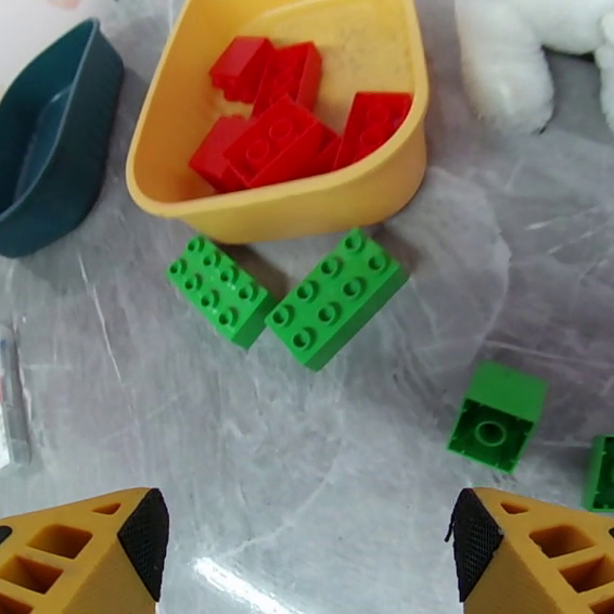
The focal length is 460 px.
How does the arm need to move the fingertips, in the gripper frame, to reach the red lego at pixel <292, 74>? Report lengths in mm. 10mm to the left; 81mm up; 239mm forward
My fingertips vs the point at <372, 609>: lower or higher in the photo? Higher
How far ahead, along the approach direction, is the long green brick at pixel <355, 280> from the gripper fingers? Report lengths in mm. Approximately 126mm
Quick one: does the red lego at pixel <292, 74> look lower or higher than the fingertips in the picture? Higher
